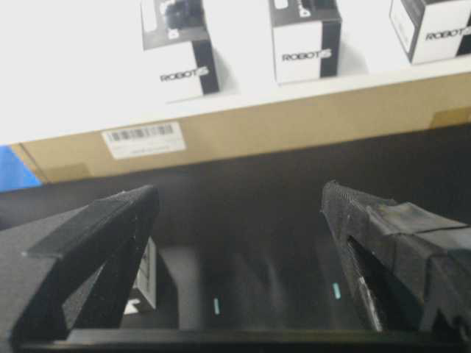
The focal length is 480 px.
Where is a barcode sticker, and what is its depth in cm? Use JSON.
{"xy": [143, 140], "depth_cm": 43.1}
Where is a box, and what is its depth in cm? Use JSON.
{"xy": [148, 278], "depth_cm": 37.9}
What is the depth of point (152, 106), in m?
0.37
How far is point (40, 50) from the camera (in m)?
0.43
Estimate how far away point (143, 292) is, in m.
0.36
